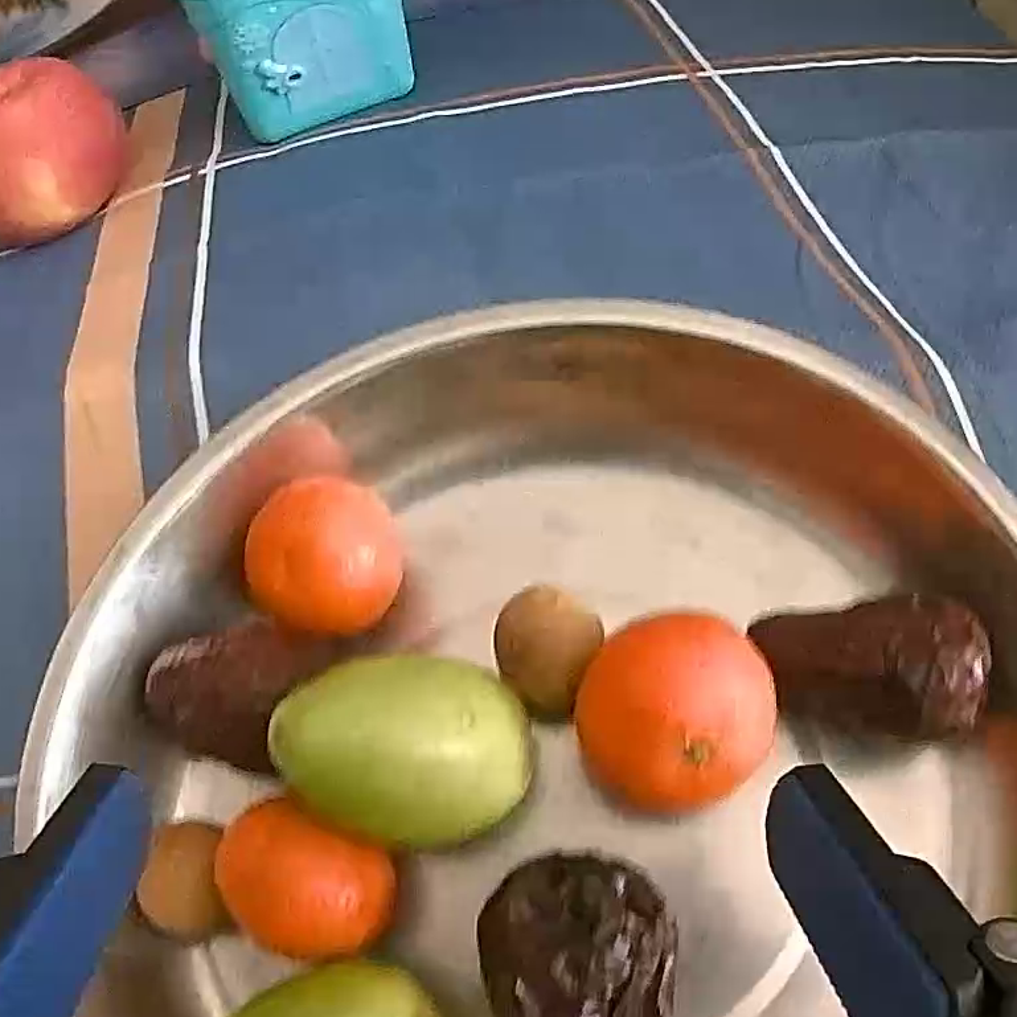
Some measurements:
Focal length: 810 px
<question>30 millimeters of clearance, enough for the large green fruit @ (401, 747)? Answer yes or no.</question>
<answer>No.</answer>
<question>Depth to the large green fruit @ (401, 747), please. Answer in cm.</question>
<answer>Approximately 14 centimeters.</answer>
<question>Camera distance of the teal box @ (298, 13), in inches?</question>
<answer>Approximately 9 inches.</answer>
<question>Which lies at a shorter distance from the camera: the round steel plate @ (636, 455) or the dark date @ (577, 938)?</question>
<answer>The dark date.</answer>
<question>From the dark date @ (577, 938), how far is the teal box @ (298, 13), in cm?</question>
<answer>Approximately 29 centimeters.</answer>
